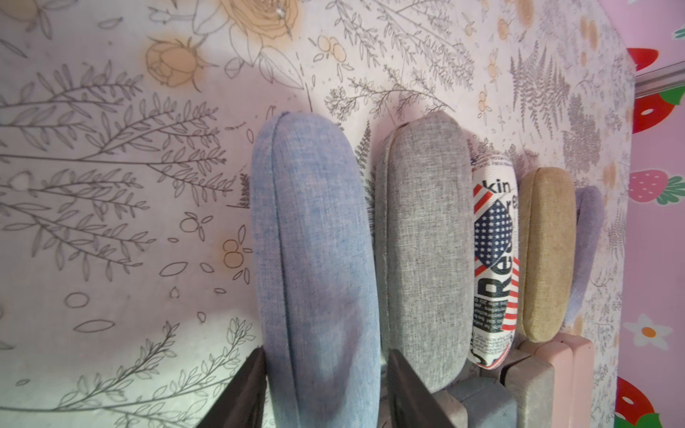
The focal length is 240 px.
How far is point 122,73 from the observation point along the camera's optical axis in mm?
95

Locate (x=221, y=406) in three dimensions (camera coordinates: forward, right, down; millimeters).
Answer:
(64, -30, 46)

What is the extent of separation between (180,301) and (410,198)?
0.125 meters

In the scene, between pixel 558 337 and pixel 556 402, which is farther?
pixel 558 337

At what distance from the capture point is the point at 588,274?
0.265 meters

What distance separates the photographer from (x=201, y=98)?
0.109m

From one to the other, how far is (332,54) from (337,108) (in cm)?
2.9

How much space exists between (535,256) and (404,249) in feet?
0.570

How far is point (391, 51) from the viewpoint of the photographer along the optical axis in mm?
163

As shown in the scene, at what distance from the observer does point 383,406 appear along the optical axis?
155mm

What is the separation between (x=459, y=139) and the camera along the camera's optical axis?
0.144 m

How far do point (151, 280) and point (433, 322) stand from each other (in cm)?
14.6

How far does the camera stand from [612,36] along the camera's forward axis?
38.5cm

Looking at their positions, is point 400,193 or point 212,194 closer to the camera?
point 212,194

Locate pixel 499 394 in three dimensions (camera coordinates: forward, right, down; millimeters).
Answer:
(196, 136, 133)

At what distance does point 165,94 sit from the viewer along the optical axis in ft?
0.336

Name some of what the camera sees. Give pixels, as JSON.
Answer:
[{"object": "light blue case", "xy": [315, 229]}]

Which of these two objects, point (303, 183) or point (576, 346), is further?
point (576, 346)
